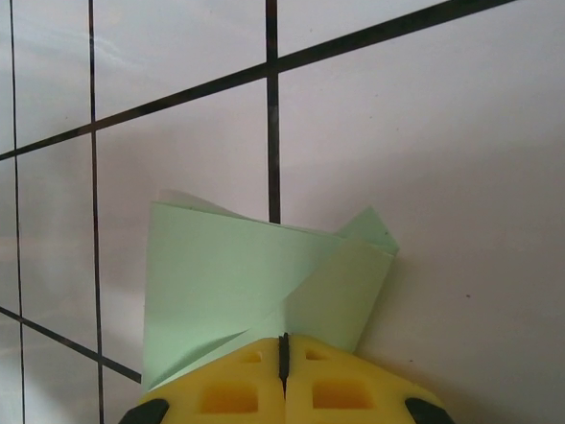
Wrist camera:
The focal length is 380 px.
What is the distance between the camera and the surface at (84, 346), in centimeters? approximately 16.9 centimeters
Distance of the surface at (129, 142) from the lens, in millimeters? approximately 143 millimeters
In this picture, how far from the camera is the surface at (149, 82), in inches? approximately 5.3 inches
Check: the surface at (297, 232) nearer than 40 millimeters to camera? no
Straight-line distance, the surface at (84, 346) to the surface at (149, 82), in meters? approximately 0.121 meters
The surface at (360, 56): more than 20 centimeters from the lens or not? no
